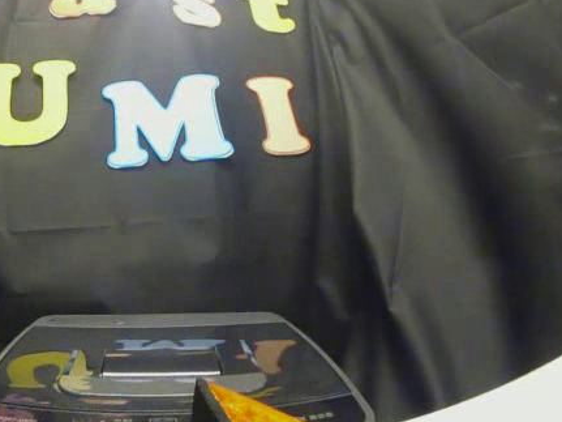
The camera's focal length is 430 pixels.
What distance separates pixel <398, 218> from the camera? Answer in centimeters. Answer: 114.5
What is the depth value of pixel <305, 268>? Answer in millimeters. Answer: 1270
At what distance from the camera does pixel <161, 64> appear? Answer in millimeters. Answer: 1185
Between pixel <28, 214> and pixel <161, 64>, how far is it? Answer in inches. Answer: 25.5
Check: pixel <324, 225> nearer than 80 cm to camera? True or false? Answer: false
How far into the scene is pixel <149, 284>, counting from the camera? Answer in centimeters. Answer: 103.3
